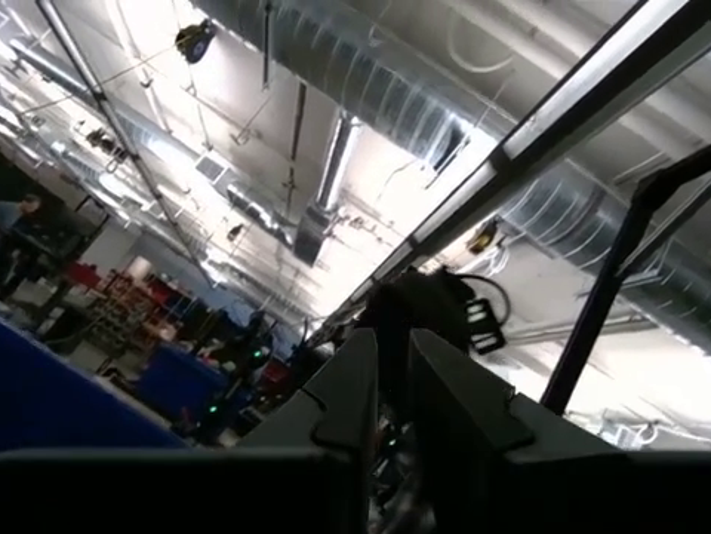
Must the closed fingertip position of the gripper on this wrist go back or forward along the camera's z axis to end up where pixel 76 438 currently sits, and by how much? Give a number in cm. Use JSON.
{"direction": "forward", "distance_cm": 38.1}

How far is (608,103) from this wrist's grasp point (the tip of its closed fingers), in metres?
1.61

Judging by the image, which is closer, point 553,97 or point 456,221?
point 553,97

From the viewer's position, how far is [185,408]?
192.2cm

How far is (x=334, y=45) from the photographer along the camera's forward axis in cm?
261.1

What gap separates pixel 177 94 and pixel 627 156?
13.243 ft

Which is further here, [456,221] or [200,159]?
[200,159]

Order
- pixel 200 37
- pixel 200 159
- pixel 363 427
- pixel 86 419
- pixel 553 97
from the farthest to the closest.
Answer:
1. pixel 200 159
2. pixel 200 37
3. pixel 553 97
4. pixel 86 419
5. pixel 363 427

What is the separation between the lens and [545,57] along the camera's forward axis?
2230mm

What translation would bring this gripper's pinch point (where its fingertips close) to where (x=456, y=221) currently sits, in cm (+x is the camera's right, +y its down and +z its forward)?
(52.3, -25.8, 242.0)

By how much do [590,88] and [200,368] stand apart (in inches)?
70.19

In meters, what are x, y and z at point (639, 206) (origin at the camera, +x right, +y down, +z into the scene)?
(0.561, -0.119, 0.942)

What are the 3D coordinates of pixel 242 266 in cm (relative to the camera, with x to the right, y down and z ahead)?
(-140.6, -0.9, 596.9)

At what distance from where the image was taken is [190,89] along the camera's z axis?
176.86 inches

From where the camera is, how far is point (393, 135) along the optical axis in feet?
9.30

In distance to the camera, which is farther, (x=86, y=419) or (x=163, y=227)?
(x=163, y=227)

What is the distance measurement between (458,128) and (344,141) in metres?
1.21

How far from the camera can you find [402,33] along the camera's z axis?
8.596 ft

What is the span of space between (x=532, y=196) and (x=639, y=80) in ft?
4.49

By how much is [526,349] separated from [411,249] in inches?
95.27

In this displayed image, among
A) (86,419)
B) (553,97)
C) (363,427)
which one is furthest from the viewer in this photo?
(553,97)

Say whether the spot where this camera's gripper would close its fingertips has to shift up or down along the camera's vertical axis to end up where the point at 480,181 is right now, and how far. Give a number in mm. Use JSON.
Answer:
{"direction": "up", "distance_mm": 408}

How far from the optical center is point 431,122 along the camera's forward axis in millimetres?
2637

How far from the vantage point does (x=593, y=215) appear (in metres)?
2.58

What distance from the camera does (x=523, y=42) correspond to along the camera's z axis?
2240 mm

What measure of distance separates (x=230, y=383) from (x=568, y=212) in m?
1.97

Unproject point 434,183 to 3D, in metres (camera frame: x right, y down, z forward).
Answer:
(0.510, -0.538, 3.097)
